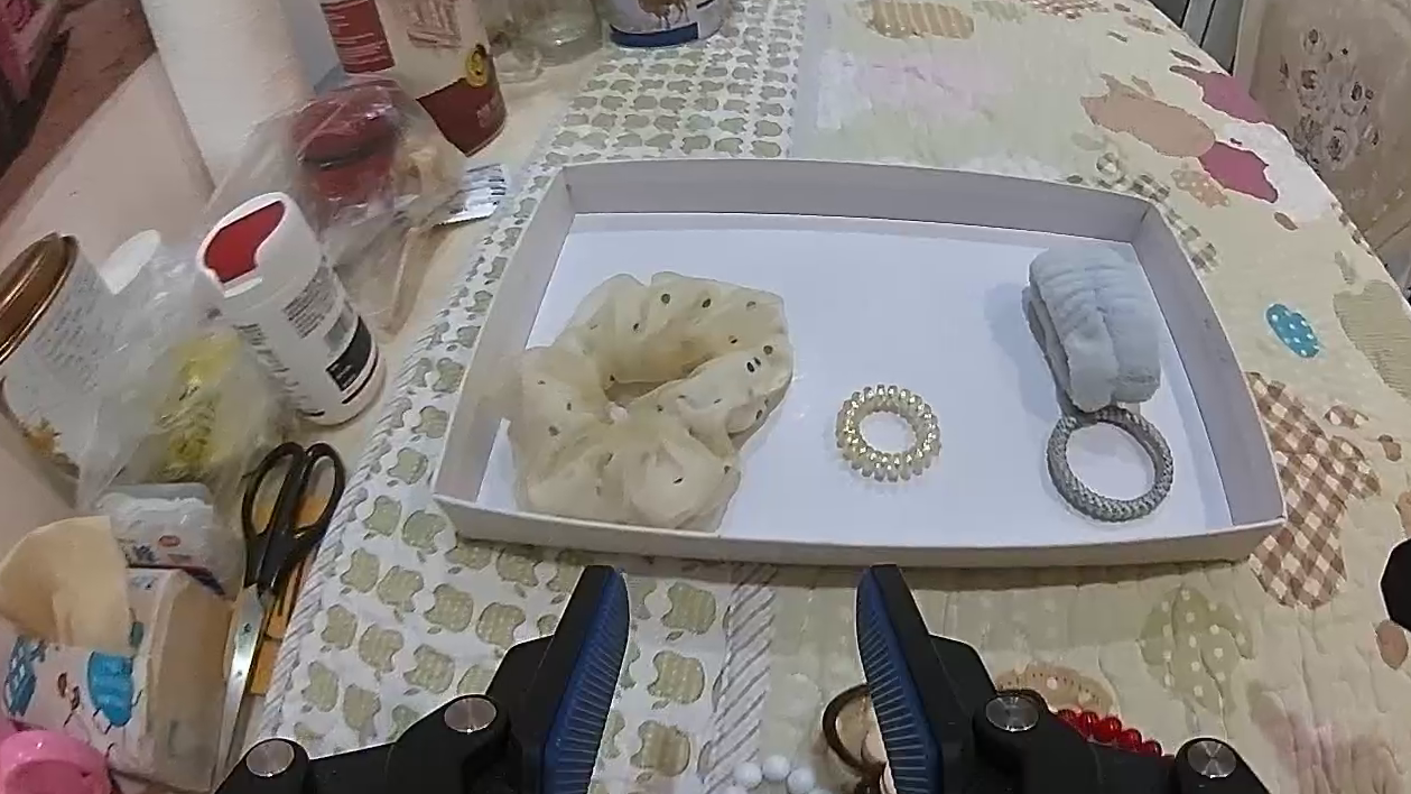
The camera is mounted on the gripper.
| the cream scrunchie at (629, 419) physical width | 9.7 centimeters |
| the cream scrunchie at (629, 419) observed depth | 25.1 centimeters |
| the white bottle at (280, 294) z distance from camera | 23.4 centimeters |
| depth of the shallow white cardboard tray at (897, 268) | 33.8 centimeters |
